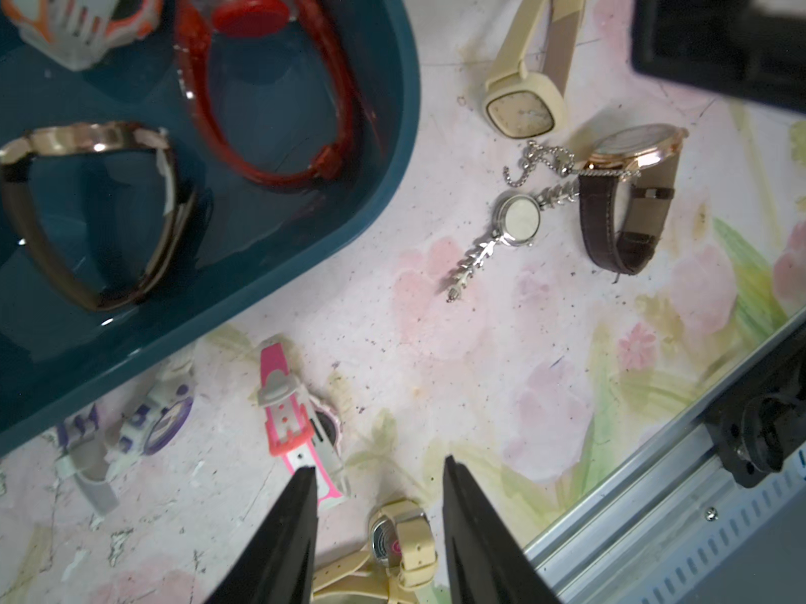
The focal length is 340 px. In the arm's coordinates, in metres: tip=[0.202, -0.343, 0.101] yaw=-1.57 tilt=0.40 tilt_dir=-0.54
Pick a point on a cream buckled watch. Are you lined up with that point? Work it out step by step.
Cream buckled watch: at (402, 530)
Going straight down, the gripper lands at: (345, 372)
Gap right in the picture ≈ 0.020 m
Gap up in the picture ≈ -0.056 m
Picture right, in the arm's axes = (cos(yaw), sin(yaw)) = (cos(-1.57), sin(-1.57)) = (0.001, -1.000)
Picture up, in the arm's axes = (-sin(yaw), cos(yaw)) = (1.000, 0.001)
Move = gap right · picture right + gap up · picture up = 0.020 · (0.001, -1.000) + (-0.056) · (1.000, 0.001) = (-0.056, -0.020) m
Goal = tip + move = (0.202, -0.343) + (-0.056, -0.020) = (0.146, -0.363) m
Length of the move = √((-0.056)² + (-0.020)²) = 0.059 m
Lined up (within 0.02 m)? 0.059 ≥ 0.02, so no
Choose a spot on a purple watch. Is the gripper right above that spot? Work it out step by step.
Purple watch: at (156, 424)
Going straight down, the gripper lands at: (345, 372)
Gap right in the picture ≈ -0.081 m
Gap up in the picture ≈ -0.004 m
Picture right, in the arm's axes = (cos(yaw), sin(yaw)) = (cos(-1.57), sin(-1.57)) = (0.001, -1.000)
Picture up, in the arm's axes = (-sin(yaw), cos(yaw)) = (1.000, 0.001)
Move = gap right · picture right + gap up · picture up = -0.081 · (0.001, -1.000) + (-0.004) · (1.000, 0.001) = (-0.004, 0.081) m
Goal = tip + move = (0.202, -0.343) + (-0.004, 0.081) = (0.198, -0.262) m
Length of the move = √((-0.004)² + 0.081²) = 0.081 m
Lined up (within 0.02 m)? 0.081 ≥ 0.02, so no
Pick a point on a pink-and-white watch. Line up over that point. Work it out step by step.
Pink-and-white watch: at (297, 412)
Going straight down, the gripper lands at: (345, 372)
Gap right in the picture ≈ -0.025 m
Gap up in the picture ≈ -0.003 m
Picture right, in the arm's axes = (cos(yaw), sin(yaw)) = (cos(-1.57), sin(-1.57)) = (0.001, -1.000)
Picture up, in the arm's axes = (-sin(yaw), cos(yaw)) = (1.000, 0.001)
Move = gap right · picture right + gap up · picture up = -0.025 · (0.001, -1.000) + (-0.003) · (1.000, 0.001) = (-0.003, 0.025) m
Goal = tip + move = (0.202, -0.343) + (-0.003, 0.025) = (0.199, -0.318) m
Length of the move = √((-0.003)² + 0.025²) = 0.025 m
Lined up already (within 0.02 m)? 0.025 ≥ 0.02, so no
